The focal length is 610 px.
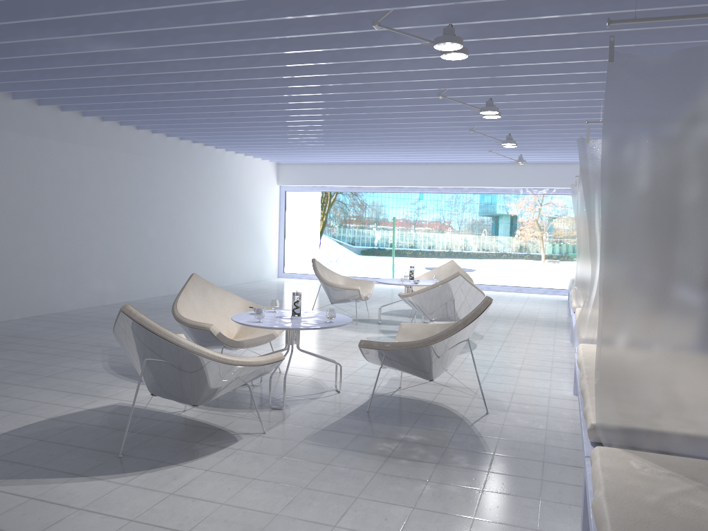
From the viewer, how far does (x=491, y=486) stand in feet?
9.25

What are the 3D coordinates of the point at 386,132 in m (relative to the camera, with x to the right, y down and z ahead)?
(0.44, -1.80, 8.31)

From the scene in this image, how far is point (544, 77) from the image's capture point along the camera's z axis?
17.4ft

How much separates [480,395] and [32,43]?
174 inches

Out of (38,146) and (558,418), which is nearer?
(558,418)

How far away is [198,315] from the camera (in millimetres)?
4748

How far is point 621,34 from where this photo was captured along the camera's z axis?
4.15m

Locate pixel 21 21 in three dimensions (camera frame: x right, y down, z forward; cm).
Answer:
(-220, -161, 404)

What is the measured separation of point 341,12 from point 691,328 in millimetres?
2622

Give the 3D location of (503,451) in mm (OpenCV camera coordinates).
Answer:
(798, 993, 3268)

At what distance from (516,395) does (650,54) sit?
2.64 m

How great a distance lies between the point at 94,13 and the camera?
3.85 meters

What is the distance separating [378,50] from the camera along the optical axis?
4.70m

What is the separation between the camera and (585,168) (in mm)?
4434

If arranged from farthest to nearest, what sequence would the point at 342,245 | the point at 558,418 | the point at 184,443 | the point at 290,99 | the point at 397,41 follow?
the point at 342,245 → the point at 290,99 → the point at 397,41 → the point at 558,418 → the point at 184,443

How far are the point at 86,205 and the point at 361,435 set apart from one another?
5.94 metres

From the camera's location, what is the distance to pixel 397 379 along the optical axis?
4.74 meters

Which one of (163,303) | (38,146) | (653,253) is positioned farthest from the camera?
(163,303)

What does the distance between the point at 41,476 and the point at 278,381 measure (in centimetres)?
200

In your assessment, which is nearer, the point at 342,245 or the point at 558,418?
the point at 558,418

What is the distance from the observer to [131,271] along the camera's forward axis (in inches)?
347

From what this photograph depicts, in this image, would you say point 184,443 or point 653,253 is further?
point 184,443

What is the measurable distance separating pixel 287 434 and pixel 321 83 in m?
3.40
